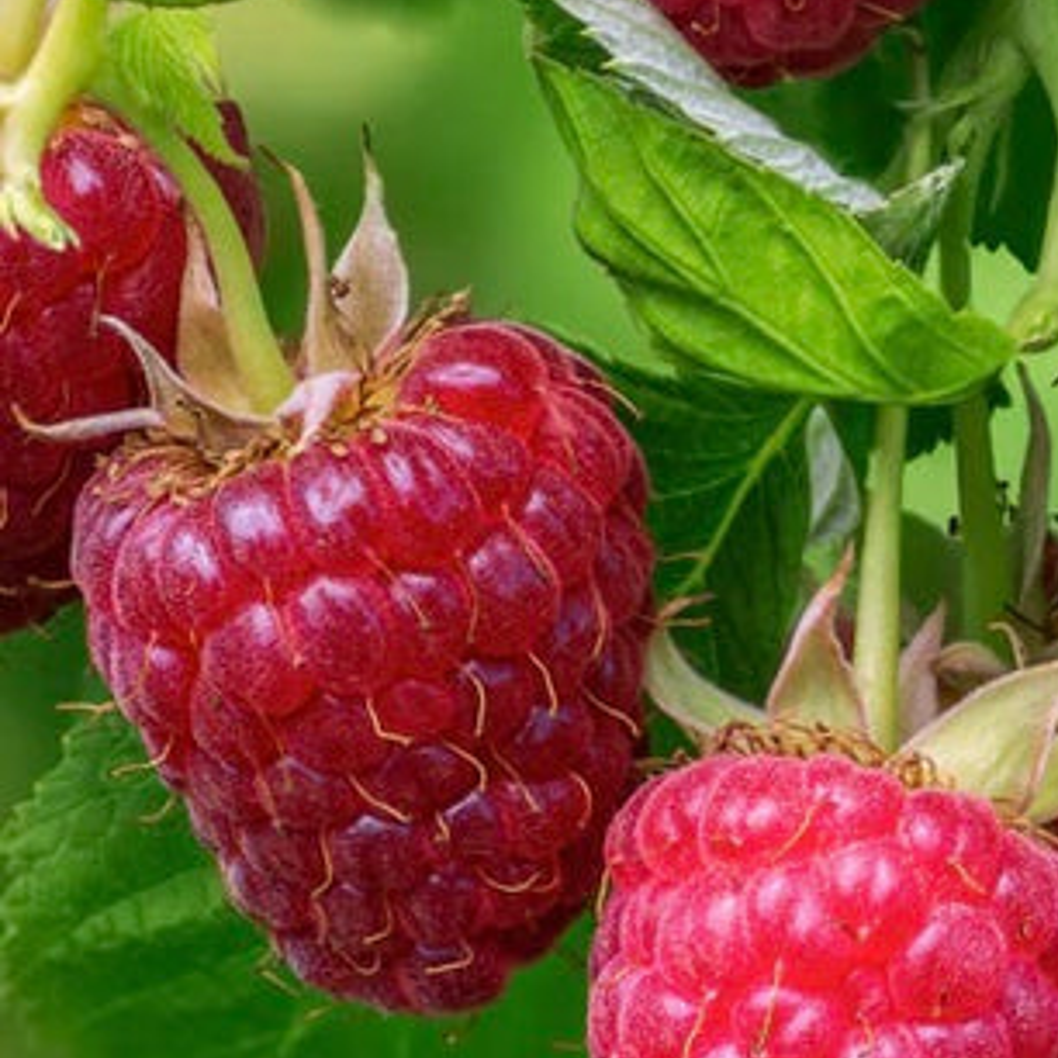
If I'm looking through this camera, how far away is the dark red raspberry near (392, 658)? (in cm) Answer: 19.6
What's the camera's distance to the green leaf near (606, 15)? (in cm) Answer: 19.6
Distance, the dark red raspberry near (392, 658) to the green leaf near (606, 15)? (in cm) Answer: 2.3
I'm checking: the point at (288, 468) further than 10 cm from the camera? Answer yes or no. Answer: Yes.
